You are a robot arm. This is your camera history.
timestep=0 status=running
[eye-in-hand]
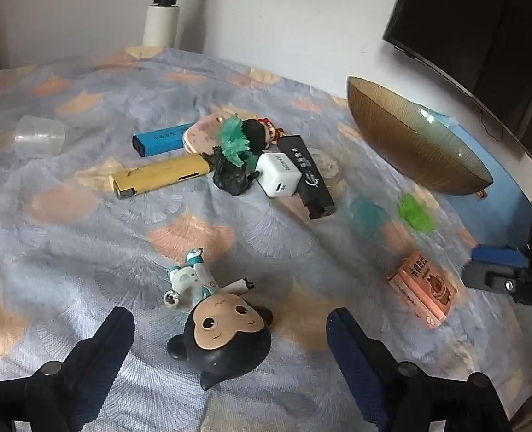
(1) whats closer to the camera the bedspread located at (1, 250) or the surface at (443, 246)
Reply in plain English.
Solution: The bedspread located at (1, 250) is closer to the camera.
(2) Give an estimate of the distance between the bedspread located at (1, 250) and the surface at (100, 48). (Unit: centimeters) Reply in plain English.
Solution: My estimate is 39.3 cm.
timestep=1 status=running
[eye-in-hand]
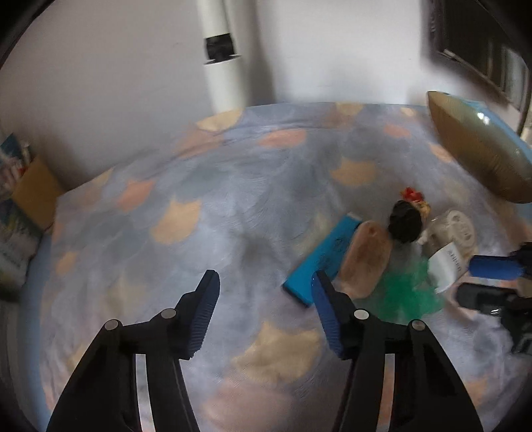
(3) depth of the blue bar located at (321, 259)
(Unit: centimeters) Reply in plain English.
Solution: The camera is 13.2 cm from the blue bar located at (321, 259).
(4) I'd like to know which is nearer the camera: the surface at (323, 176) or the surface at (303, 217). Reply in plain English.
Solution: the surface at (303, 217)
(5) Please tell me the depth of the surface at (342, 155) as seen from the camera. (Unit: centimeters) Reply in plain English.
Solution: Looks like 21.1 cm.
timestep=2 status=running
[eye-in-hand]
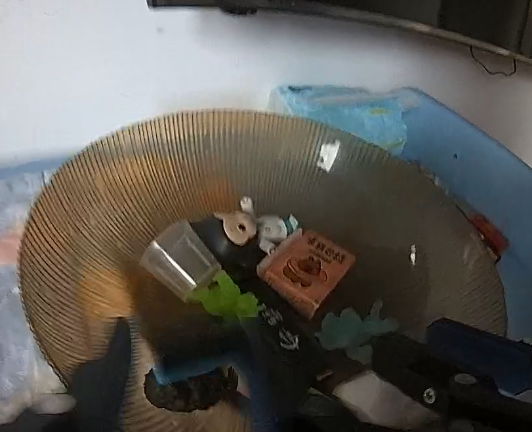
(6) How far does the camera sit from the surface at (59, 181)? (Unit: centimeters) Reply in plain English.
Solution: Maybe 20.2 cm.
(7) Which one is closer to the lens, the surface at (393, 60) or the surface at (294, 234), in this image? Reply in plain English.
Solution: the surface at (294, 234)
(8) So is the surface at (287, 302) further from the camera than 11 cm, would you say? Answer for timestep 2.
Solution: yes
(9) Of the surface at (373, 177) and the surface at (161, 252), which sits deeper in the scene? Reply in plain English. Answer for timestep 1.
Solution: The surface at (373, 177) is the farther one.
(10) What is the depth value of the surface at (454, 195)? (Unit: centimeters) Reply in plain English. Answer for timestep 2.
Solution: I'd estimate 41.6 cm.
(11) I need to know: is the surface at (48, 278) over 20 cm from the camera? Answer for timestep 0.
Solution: no
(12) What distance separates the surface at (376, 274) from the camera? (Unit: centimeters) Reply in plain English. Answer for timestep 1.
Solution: Looks like 12.0 cm.
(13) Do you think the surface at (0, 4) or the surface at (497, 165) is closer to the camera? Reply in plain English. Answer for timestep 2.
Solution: The surface at (0, 4) is the nearer one.
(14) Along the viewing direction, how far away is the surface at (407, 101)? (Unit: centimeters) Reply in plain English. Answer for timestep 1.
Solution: 30.7 cm.
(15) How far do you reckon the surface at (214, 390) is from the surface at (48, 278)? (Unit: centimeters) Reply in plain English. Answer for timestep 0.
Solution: Around 11.1 cm, point to point.
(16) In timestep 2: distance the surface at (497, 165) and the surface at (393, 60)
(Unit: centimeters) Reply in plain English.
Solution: Somewhere around 19.4 cm.
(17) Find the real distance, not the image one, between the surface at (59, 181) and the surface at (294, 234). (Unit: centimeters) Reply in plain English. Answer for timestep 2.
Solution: About 15.8 cm, straight-line.
